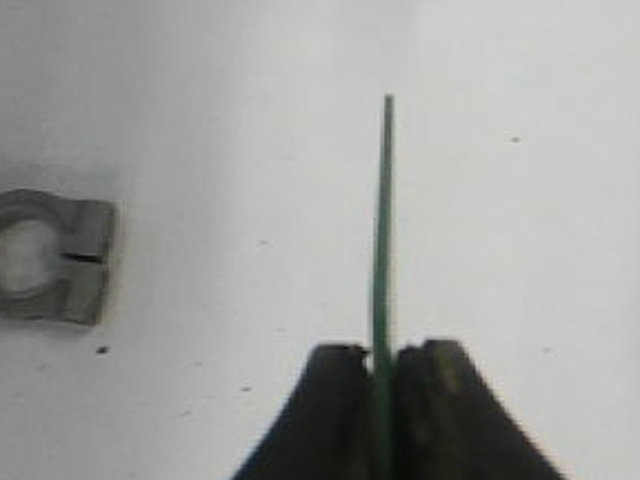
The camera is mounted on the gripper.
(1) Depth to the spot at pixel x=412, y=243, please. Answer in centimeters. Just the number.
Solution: 36.2
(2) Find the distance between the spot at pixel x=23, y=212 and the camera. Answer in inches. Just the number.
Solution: 14.1
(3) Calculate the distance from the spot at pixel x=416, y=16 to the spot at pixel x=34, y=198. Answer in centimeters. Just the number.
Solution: 14.4
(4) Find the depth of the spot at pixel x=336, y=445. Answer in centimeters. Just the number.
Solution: 9.9
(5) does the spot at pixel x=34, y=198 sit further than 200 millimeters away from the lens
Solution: Yes
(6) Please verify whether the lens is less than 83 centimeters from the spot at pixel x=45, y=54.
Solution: Yes
